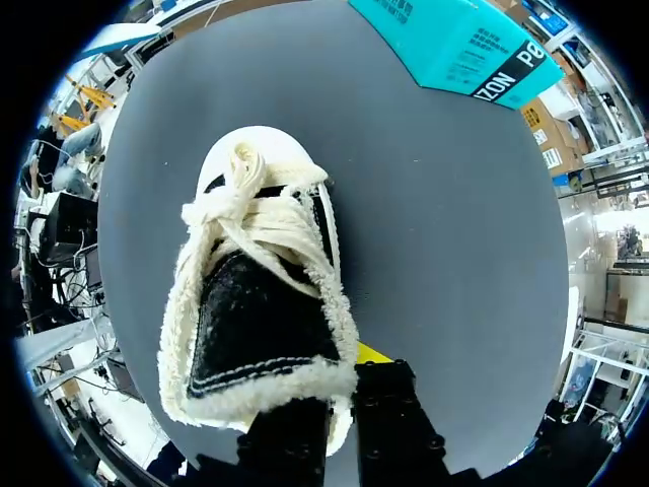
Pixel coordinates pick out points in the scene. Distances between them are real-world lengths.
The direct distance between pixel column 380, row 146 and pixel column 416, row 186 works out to 5.0 centimeters.
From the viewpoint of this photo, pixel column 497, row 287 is 19.1 centimeters away.
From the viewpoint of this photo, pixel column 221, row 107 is 16.1 centimeters away.
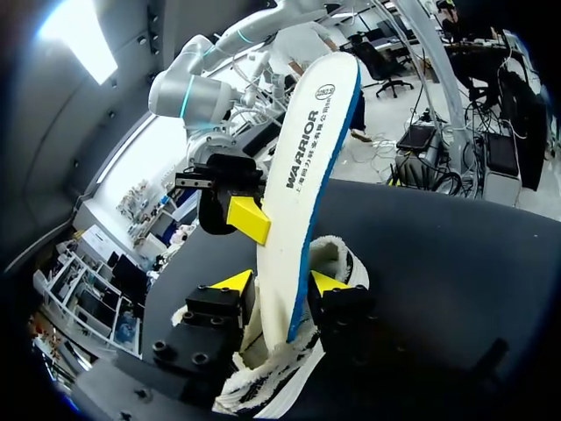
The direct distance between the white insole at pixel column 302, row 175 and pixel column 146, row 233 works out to 441.8 centimeters.
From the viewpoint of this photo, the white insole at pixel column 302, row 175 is 10.5 centimeters away.
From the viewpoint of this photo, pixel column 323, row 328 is 6.5 centimeters away.
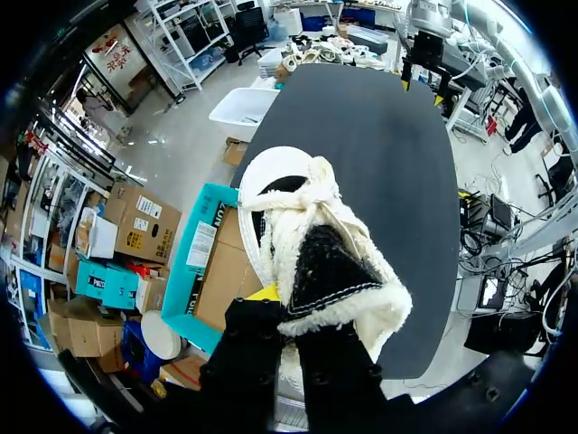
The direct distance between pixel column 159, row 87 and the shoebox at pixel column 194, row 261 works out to 469.9 centimeters.
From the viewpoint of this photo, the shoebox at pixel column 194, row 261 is 41.2 centimeters away.
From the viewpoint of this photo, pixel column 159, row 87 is 283.1 centimeters away.
